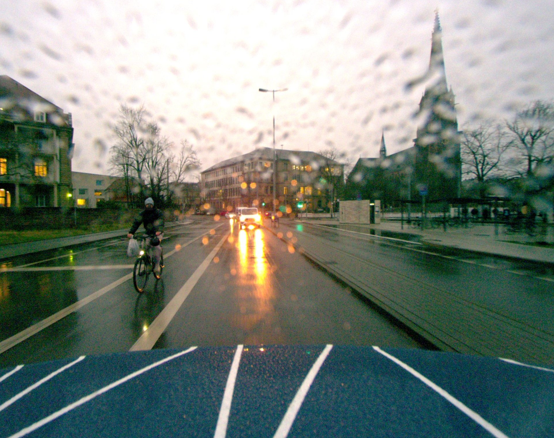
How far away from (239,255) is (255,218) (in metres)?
15.7

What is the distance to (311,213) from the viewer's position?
2836 inches

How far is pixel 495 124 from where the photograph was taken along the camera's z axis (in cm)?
5960

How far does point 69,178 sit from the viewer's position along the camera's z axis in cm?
3855

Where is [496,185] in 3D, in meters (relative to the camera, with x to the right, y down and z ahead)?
(45.19, -7.14, 62.69)

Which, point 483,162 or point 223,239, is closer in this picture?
point 223,239

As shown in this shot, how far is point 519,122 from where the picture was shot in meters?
53.6

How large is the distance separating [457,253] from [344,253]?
17.0 ft

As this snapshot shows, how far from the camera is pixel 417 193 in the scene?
18772 mm

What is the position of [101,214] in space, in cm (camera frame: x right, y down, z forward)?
(-2360, -52, 3221)

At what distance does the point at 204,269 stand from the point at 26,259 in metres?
8.23

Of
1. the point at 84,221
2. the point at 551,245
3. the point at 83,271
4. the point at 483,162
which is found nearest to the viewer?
the point at 83,271

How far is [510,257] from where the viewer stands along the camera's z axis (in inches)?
403

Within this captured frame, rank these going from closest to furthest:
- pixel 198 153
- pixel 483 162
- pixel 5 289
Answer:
pixel 5 289 < pixel 198 153 < pixel 483 162

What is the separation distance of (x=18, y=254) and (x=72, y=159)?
5014 centimetres

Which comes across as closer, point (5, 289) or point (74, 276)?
point (5, 289)

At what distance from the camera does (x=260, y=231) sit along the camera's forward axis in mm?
20841

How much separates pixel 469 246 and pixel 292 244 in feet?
25.7

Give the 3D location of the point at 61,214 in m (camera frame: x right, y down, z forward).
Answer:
(-26.25, -0.48, 28.51)

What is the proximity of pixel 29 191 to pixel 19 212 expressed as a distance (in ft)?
43.6

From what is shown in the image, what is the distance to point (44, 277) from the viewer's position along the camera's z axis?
6697 millimetres

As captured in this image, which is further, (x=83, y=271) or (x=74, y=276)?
(x=83, y=271)

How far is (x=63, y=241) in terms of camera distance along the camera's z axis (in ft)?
46.5
